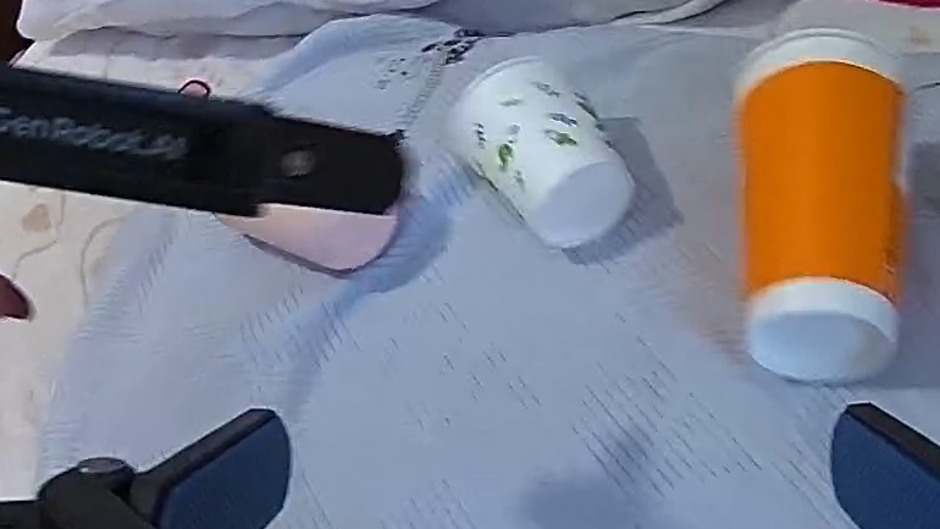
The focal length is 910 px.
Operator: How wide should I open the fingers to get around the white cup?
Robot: approx. 0.060 m
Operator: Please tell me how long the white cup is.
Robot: approx. 0.102 m
